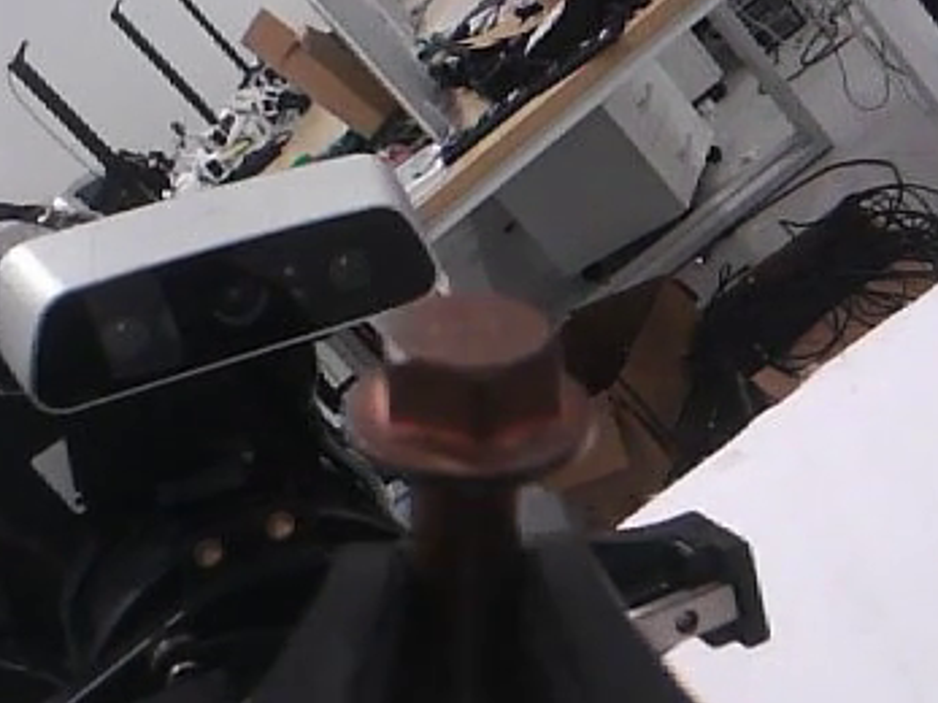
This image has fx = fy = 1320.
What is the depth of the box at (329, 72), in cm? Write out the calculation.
Physical size ~ 28.4 cm
Edge pixels: (256, 15), (388, 119)
Size in the image = sqrt((388 - 256)**2 + (119 - 15)**2) = 168 px
Distance = focal length * physical size / size in the image = 1320 * 28.4 / 168 = 223.1 cm
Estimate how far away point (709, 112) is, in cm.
361.0
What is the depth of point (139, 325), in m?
0.21
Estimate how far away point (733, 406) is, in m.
2.12
